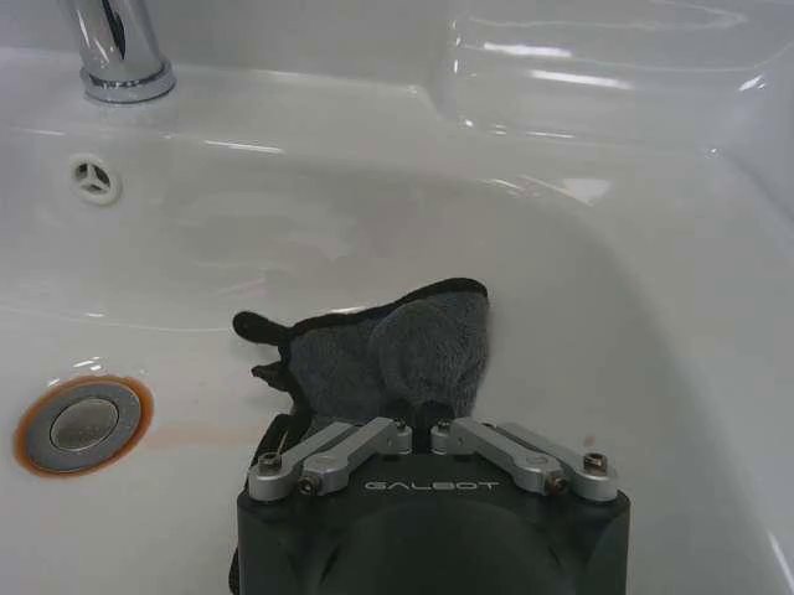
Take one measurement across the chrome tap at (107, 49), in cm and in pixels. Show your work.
Real span: about 4.2 cm
Edge pixels: (81, 57), (155, 36)
Span in pixels = sqrt((155 - 81)^2 + (57 - 36)^2) = 77 px
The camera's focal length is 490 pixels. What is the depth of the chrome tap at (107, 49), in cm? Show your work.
Depth = focal length * real span / span in pixels = 490 * 4.2 / 77 = 26.7 cm
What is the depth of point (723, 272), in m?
0.220
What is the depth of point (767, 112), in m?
0.283
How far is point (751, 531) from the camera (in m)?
0.146
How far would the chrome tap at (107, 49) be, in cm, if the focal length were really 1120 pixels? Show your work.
Depth = focal length * real span / span in pixels = 1120 * 4.2 / 77 = 61.1 cm
